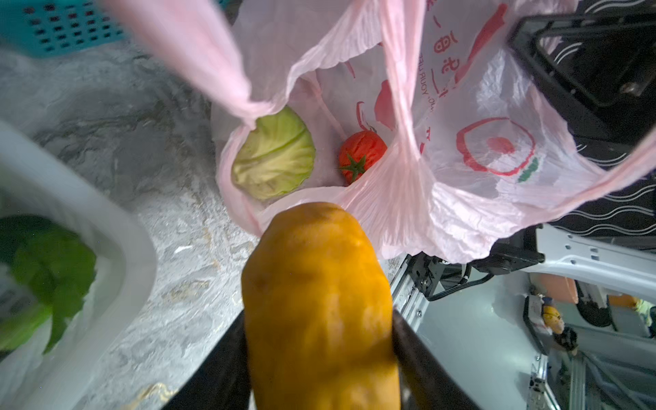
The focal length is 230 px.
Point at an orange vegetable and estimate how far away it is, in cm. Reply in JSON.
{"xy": [316, 284], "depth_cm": 7.3}
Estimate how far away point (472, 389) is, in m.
0.443
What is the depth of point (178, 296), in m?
0.224
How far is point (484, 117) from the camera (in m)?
0.165
